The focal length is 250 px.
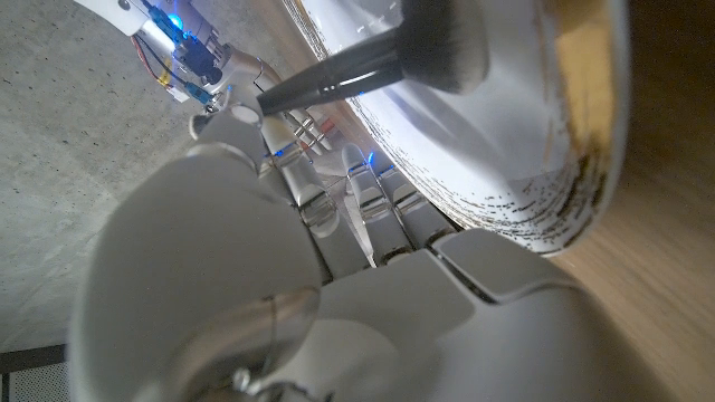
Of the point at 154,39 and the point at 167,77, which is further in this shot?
the point at 167,77

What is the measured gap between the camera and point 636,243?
86 millimetres

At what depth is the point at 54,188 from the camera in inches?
28.31

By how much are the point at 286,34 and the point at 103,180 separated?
76.1 centimetres

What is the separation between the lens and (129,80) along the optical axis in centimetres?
64.7

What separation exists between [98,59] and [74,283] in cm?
85.9

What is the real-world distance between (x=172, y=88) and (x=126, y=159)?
0.682m

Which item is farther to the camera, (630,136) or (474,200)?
(474,200)

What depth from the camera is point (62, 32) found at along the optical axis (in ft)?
1.742

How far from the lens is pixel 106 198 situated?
2.694 ft

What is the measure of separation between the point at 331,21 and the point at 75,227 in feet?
3.694

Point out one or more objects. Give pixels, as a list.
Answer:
- plate (525, 145)

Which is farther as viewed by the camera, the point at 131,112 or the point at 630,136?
the point at 131,112

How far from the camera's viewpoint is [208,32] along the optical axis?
27.3cm

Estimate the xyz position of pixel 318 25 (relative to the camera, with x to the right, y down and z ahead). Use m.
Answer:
(-0.027, -0.135, 0.202)

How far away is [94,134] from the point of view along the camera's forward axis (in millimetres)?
684

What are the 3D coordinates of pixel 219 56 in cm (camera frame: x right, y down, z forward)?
(-15.0, -15.7, 28.3)

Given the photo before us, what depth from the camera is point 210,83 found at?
28.3cm
